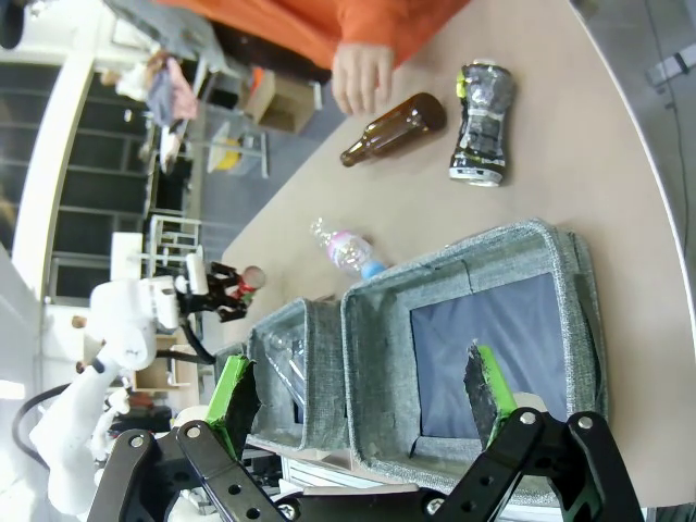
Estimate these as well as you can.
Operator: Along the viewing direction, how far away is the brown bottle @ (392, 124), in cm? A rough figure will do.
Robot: Around 49 cm.
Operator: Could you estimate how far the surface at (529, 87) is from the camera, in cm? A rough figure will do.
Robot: Around 36 cm.
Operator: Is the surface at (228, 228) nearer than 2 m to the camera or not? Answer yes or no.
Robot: No.
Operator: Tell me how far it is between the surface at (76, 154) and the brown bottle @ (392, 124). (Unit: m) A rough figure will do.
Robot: Around 6.02 m.
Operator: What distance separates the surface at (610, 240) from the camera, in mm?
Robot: Around 291 mm.
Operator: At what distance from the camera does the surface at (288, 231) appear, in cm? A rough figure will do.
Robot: Around 84 cm.
